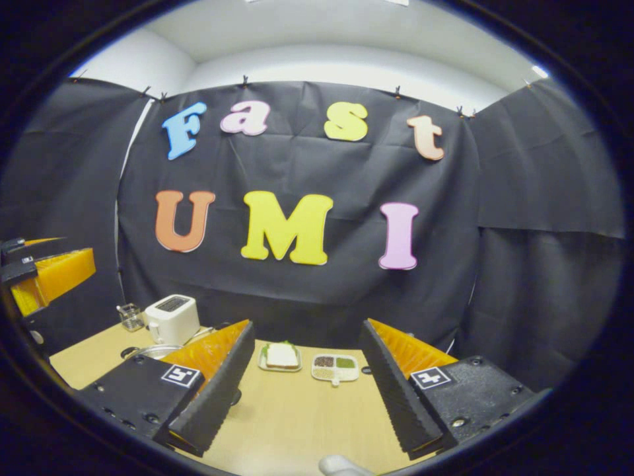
The picture puts pixel (254,393) at a depth of 43.3 centimeters.
The camera's distance to pixel (299,106) comes out to 86.5 centimeters.
Depth-wise, pixel (437,290) exceeds pixel (147,209) by 13.7 centimeters.
